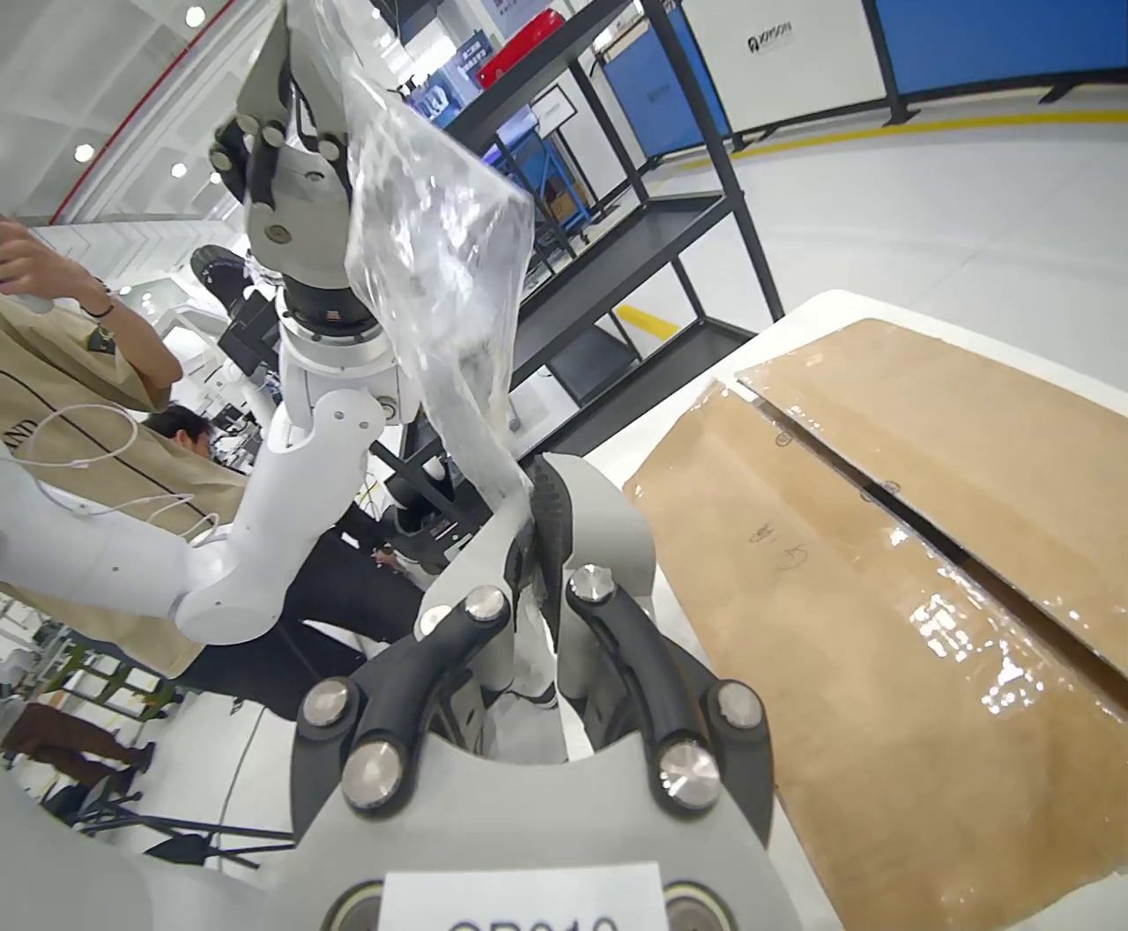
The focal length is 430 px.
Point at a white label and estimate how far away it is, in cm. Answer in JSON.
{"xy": [597, 897], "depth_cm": 5.9}
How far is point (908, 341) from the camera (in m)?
0.289
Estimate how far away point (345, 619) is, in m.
0.770
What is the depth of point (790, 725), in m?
0.195
